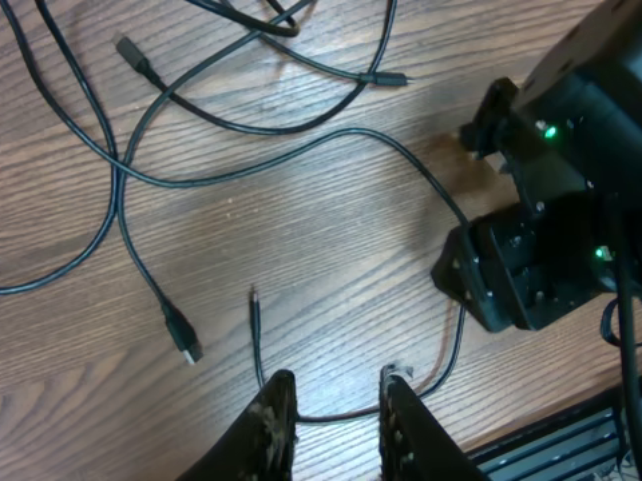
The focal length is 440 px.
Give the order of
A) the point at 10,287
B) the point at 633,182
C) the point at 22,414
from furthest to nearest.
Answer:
1. the point at 22,414
2. the point at 10,287
3. the point at 633,182

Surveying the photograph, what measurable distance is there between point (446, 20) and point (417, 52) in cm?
3.1

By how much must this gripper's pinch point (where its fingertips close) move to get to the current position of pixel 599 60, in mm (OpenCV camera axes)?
(80, -88, 30)

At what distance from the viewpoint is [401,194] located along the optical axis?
1.102 feet

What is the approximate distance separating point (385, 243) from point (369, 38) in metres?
0.15

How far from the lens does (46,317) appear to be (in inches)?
12.75

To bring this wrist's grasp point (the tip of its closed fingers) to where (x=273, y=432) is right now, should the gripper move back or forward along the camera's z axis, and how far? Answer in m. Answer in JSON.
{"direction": "back", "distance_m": 0.025}

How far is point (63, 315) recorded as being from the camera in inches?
12.79

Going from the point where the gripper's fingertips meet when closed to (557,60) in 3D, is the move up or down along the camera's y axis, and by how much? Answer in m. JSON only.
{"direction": "up", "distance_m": 0.102}

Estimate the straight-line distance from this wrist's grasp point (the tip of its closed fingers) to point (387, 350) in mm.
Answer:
275

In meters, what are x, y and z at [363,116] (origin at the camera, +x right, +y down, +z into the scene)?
(0.032, -0.092, 0.322)

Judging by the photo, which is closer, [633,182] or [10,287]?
[633,182]

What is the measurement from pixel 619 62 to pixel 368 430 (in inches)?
13.18

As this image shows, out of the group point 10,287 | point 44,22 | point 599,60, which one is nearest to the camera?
point 599,60

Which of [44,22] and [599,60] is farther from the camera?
[44,22]

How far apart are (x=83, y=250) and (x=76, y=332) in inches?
2.48

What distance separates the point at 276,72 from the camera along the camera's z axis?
0.31m

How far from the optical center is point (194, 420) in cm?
35.2

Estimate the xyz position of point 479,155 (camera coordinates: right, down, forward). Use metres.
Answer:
(0.095, -0.051, 0.256)

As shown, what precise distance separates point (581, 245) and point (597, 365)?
25.5 cm

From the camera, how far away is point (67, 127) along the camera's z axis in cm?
30.2

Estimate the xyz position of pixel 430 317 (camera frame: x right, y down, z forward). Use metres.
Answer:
(0.091, 0.064, 0.358)

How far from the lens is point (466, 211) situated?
13.57 inches

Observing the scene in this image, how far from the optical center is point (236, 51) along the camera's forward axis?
0.999 feet

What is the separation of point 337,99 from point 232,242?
5.16 inches

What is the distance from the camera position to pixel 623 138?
0.14 metres

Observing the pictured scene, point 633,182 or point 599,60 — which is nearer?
point 599,60
